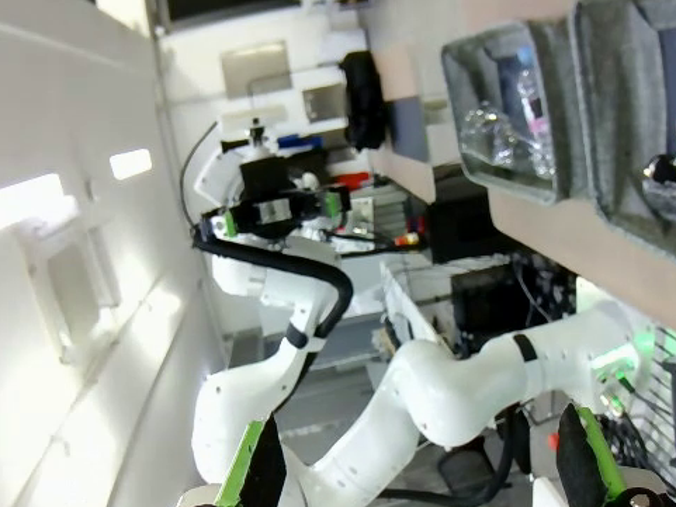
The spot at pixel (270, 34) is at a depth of 221.6 inches.
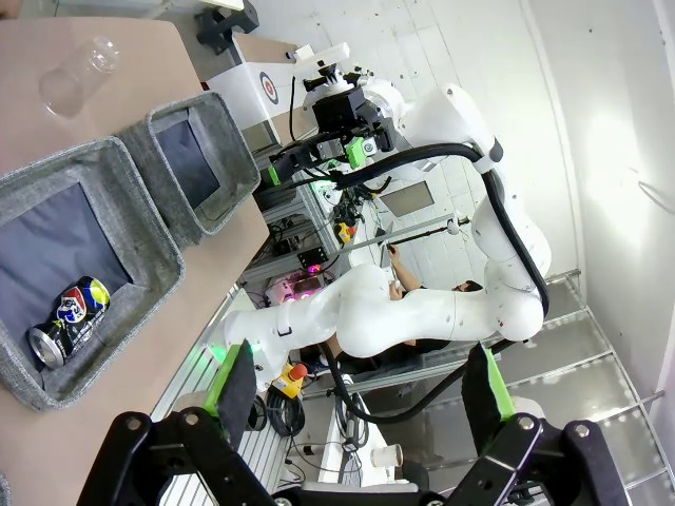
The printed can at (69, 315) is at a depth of 13.1 inches.
